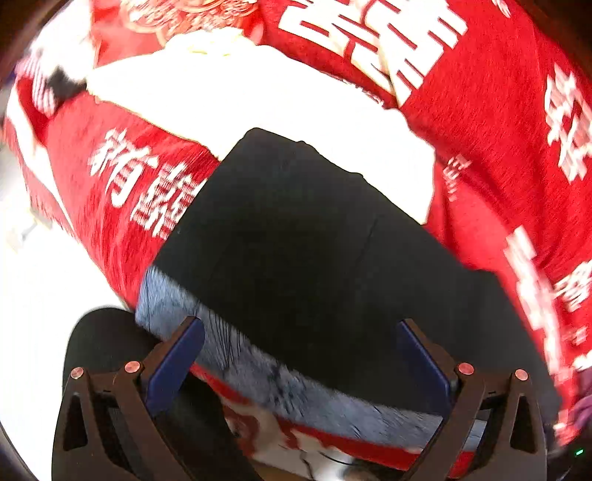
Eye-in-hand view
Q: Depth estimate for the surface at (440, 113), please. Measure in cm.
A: 34.5
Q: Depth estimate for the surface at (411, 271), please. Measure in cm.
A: 17.0
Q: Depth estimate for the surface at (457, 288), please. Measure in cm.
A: 18.2
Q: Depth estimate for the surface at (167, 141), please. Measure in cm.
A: 18.9
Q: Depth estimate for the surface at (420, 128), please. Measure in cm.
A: 39.7
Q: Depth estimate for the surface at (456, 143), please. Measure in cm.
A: 36.9
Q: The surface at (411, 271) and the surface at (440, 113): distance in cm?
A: 40.9
